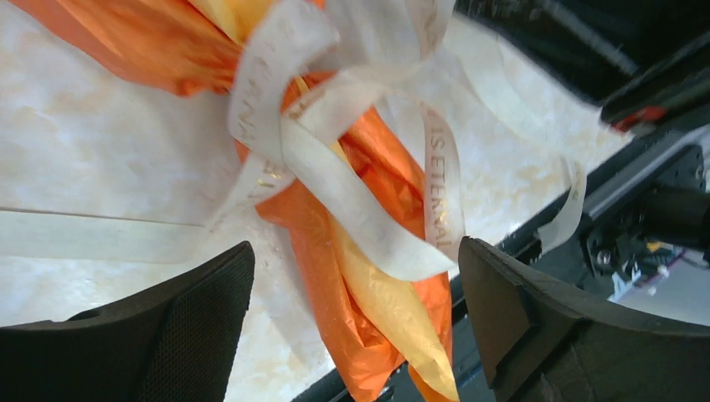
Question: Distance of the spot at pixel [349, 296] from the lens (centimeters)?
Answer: approximately 19.6 centimeters

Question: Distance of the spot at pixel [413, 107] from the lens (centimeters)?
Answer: approximately 26.6 centimeters

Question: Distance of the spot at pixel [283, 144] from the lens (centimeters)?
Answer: approximately 15.8 centimeters

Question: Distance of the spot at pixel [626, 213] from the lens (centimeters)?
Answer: approximately 38.1 centimeters

